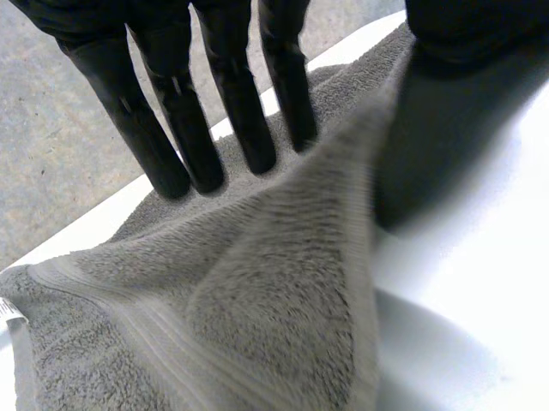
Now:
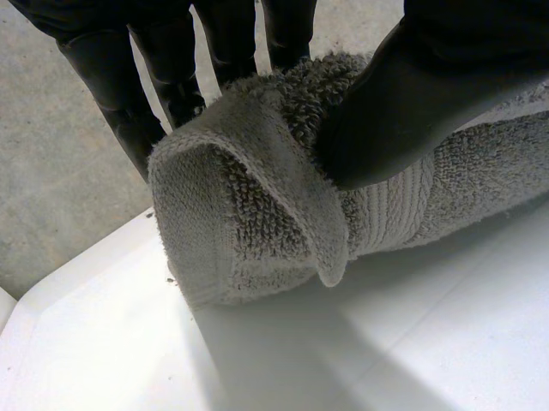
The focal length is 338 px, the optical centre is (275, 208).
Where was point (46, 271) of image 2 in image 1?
out of view
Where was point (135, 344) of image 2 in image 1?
out of view
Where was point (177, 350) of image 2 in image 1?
out of view
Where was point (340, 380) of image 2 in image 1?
out of view
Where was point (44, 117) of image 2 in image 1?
out of view
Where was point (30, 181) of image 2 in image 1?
out of view
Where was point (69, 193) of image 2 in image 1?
out of view
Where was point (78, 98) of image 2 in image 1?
out of view
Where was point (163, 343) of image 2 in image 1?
out of view
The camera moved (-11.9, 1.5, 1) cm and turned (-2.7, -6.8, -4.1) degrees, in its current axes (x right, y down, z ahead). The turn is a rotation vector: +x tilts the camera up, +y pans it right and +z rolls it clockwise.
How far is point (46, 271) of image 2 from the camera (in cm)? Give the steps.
In image 1: out of view, so can't triangulate
Estimated depth: about 58.4 cm
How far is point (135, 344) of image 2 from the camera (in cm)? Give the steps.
In image 1: out of view, so can't triangulate
Estimated depth: about 28.9 cm
